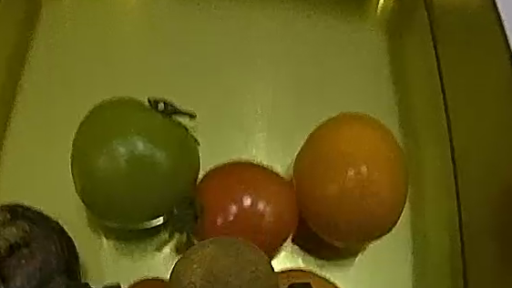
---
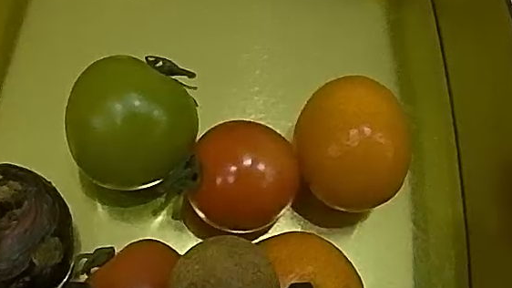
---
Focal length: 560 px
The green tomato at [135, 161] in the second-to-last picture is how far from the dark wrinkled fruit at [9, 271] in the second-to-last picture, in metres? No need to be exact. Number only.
0.04
